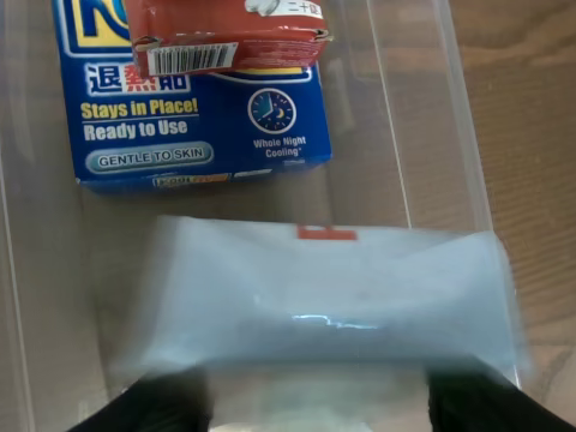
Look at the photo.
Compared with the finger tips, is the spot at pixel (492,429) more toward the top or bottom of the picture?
bottom
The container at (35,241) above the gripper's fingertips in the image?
yes
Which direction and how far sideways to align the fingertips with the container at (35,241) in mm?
left by 116
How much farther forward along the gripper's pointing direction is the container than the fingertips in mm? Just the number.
70
